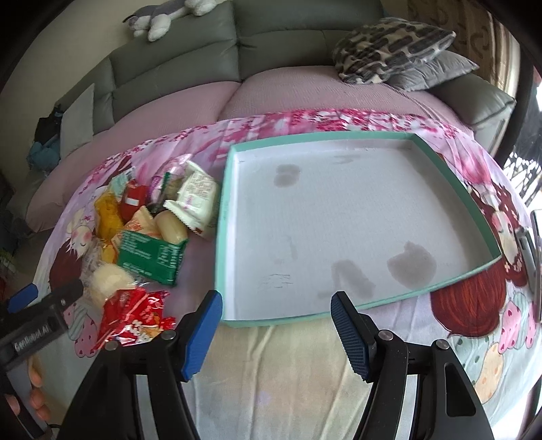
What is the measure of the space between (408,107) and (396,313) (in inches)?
20.48

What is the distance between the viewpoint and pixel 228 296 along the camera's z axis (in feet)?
0.56

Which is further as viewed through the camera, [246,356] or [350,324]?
[246,356]

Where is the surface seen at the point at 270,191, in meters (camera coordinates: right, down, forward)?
(-0.005, -0.056, 0.243)

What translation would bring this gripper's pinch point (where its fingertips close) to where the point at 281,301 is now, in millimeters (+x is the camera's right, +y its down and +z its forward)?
(5, 16, 42)

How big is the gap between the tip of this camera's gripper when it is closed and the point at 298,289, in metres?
0.05

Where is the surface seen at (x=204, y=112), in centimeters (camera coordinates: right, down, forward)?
(-20.6, -37.4, 50.7)

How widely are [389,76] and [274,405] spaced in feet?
2.45

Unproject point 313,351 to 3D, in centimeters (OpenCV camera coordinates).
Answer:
(3.0, 8.9, 14.5)

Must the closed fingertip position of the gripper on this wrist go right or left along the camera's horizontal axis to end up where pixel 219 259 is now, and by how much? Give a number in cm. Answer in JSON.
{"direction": "left", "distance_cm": 4.7}

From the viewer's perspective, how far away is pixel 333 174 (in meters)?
0.25

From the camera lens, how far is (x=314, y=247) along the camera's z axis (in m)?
0.20

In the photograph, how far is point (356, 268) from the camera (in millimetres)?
176

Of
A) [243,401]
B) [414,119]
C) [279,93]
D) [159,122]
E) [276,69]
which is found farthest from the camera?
[276,69]

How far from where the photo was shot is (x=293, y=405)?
12.1 cm

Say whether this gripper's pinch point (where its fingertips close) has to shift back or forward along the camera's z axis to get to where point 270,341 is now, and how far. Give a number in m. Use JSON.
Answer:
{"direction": "forward", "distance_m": 0.025}

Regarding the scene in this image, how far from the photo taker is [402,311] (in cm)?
15.0

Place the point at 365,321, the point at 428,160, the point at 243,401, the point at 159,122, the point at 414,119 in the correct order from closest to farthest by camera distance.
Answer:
the point at 365,321
the point at 243,401
the point at 428,160
the point at 414,119
the point at 159,122

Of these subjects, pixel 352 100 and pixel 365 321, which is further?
pixel 352 100

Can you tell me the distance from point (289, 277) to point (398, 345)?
12.4cm

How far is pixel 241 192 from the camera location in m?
0.25

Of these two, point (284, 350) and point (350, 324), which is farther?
point (284, 350)

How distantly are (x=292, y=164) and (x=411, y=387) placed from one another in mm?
286

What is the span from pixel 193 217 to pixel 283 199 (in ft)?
0.33

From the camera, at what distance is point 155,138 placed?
0.44 meters

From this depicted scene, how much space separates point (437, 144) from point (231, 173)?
382mm

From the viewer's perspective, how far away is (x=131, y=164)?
34.8 cm
